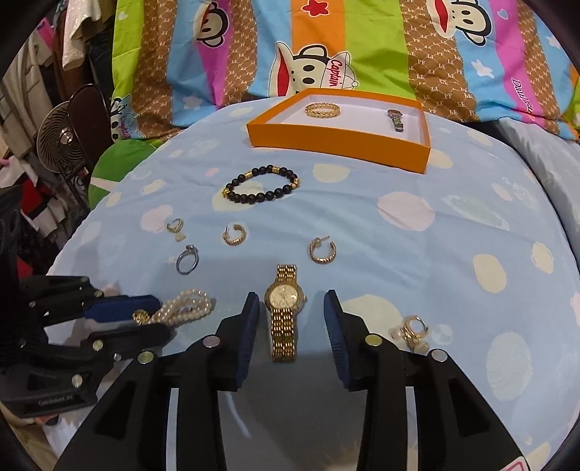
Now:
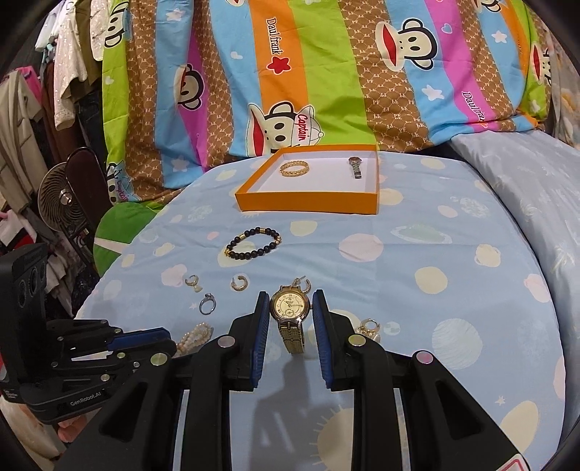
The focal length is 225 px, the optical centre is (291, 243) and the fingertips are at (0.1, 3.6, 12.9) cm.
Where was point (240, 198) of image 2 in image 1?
[253, 130]
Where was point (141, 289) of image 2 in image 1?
[119, 233]
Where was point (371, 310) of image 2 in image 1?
[417, 303]
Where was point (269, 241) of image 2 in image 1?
[283, 184]
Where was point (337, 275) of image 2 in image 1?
[373, 241]
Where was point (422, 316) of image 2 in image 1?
[479, 322]
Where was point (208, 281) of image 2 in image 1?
[195, 228]
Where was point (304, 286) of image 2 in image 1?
[325, 252]
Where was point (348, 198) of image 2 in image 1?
[392, 146]
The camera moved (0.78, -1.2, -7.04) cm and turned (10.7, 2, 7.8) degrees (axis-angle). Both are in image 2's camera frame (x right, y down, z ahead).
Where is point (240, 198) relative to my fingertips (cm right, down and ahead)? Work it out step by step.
Same point in image 1: (253, 130)
Lens distortion: too large to triangulate
Depth by eye ≈ 33.1 cm
Right of the camera ≈ -7.7 cm
Down from the camera ≈ -6.9 cm
Offset = (right, down, depth) − fingertips = (-7.7, -6.9, 33.1) − (0.1, 3.6, 12.9) = (-7.8, -10.5, 20.2) cm
Between the fingers? no
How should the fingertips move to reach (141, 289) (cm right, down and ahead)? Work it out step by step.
Same point in image 1: (119, 233)
Lens distortion: too large to triangulate
Depth by eye ≈ 26.8 cm
Right of the camera ≈ -21.6 cm
Down from the camera ≈ 6.6 cm
Offset = (right, down, depth) − fingertips = (-21.6, 6.6, 26.8) − (0.1, 3.6, 12.9) = (-21.7, 3.0, 13.9) cm
Between the fingers? no
